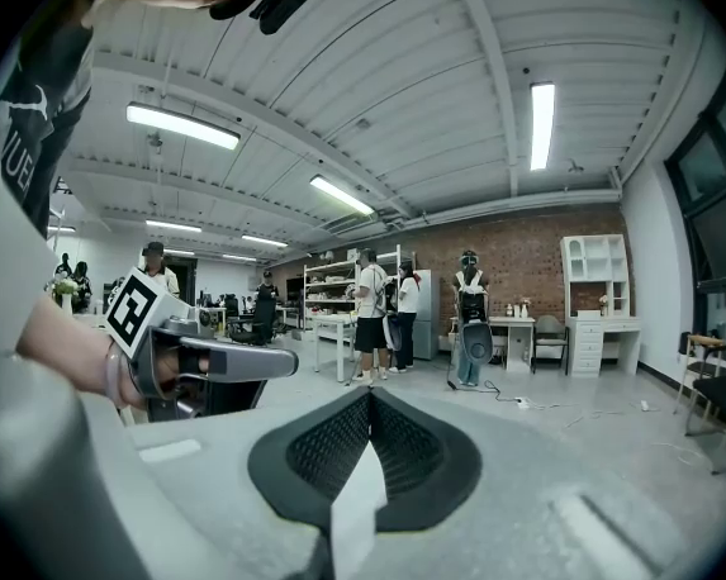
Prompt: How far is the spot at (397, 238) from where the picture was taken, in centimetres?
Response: The depth is 418.8 centimetres.

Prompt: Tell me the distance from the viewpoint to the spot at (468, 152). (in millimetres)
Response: About 1995 millimetres.

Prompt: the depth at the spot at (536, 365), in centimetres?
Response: The camera is 219.8 centimetres from the spot at (536, 365).

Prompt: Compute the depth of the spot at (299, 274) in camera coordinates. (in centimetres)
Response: 543.0 centimetres.

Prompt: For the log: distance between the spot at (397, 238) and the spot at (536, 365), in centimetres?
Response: The distance is about 359.4 centimetres.

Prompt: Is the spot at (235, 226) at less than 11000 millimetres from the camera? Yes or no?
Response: Yes.

